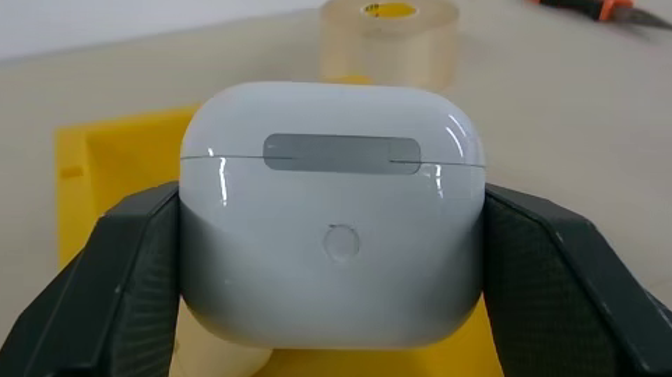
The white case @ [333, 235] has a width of 4.8 centimetres.
